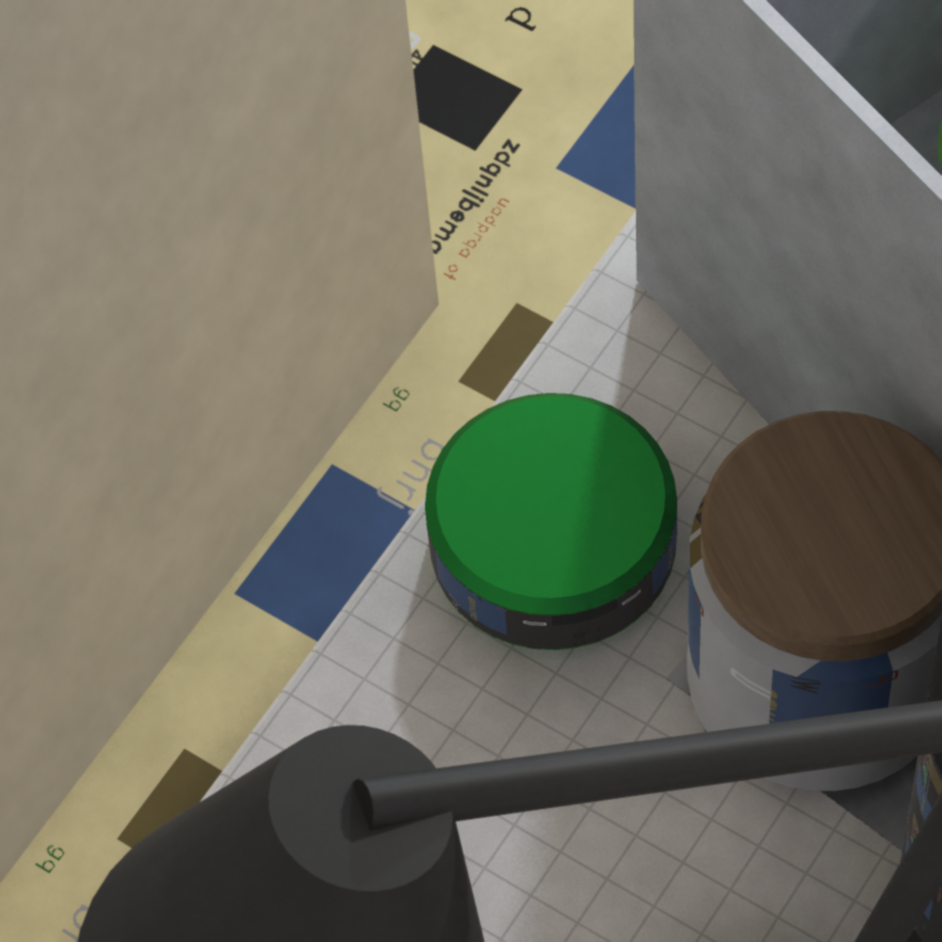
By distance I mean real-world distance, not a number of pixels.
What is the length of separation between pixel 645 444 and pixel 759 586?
12.4 cm

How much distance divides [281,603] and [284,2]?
1.358ft

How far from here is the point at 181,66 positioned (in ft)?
4.910

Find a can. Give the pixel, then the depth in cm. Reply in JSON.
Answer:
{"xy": [552, 521], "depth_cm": 110.0}

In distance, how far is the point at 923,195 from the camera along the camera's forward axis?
942 mm

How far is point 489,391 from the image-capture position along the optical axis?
6.258ft

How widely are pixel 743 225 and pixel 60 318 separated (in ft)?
1.713

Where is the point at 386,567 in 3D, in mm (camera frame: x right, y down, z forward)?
(-29, 33, 1134)

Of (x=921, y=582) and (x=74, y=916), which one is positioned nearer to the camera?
(x=921, y=582)

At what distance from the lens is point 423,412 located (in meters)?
1.903

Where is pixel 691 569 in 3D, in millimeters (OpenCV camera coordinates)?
(69, 31, 1027)

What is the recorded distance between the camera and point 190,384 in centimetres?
167.7

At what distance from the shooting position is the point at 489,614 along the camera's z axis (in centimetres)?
110.0

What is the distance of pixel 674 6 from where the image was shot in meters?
1.016

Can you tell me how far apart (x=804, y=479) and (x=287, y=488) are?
87.3 centimetres

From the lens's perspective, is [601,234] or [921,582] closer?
[921,582]

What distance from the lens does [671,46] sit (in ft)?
3.401

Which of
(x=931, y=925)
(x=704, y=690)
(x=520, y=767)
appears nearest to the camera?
(x=520, y=767)
